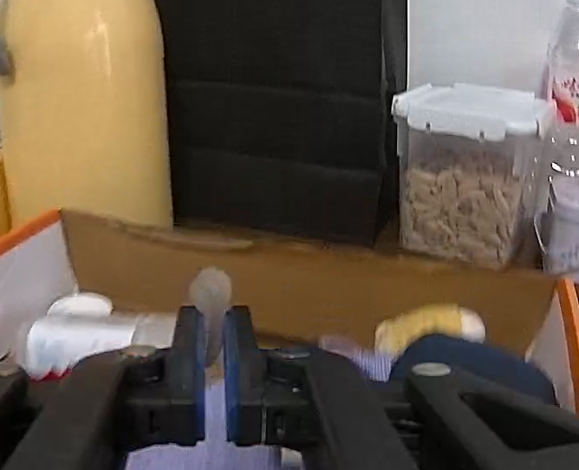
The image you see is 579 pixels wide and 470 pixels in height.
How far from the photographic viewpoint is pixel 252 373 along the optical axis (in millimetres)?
103

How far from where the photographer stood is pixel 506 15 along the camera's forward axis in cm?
54.9

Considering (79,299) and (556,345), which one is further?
(79,299)

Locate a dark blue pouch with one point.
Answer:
(463, 364)

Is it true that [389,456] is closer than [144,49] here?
Yes

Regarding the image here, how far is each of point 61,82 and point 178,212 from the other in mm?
202

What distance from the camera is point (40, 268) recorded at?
15.76 inches

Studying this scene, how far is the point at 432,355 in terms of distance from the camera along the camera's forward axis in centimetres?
25.5

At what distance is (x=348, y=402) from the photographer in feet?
0.279

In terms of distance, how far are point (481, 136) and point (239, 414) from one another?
401mm

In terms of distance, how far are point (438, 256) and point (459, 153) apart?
8.9cm

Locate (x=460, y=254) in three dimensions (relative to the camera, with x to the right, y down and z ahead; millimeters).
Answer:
(138, 17, 508)

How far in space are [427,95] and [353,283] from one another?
0.714ft

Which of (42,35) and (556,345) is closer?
(556,345)

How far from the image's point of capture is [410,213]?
1.705ft

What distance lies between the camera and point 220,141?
57.1 centimetres

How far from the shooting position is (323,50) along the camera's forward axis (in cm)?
50.5

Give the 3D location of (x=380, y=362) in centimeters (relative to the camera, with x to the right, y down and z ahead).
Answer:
(4.0, 5.6, 27.8)

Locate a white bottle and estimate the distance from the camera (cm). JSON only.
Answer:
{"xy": [81, 336], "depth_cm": 30.9}
